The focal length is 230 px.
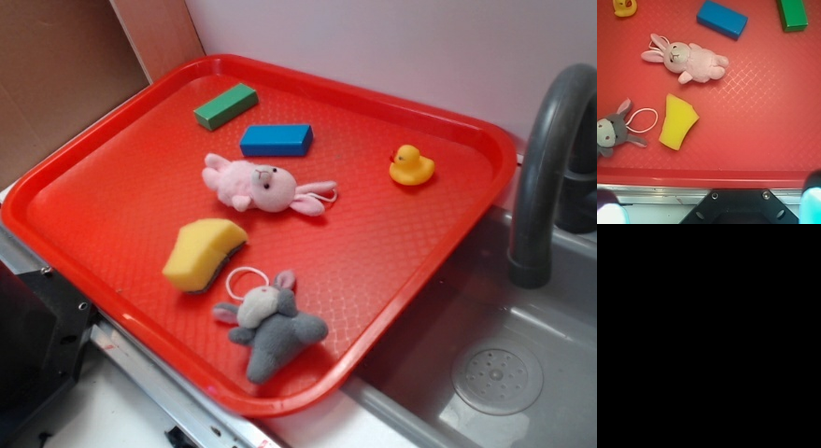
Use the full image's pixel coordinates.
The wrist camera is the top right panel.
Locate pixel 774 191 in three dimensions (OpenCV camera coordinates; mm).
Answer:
(76, 92, 268)

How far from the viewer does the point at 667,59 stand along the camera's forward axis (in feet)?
0.902

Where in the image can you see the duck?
(624, 5)

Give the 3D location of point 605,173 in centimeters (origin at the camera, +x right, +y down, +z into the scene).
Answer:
(-12.2, 7.2, 27.2)

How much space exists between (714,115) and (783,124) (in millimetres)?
86

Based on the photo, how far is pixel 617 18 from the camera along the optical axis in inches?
12.02

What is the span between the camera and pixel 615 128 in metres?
0.260

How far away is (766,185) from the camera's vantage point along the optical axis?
26.4cm

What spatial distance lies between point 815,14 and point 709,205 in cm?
27.6

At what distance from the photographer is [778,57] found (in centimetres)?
29.2

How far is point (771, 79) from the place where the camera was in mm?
289

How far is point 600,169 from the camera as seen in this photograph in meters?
0.277

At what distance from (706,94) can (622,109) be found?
10.1 centimetres

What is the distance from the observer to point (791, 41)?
0.294 m

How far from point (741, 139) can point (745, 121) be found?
0.075 ft
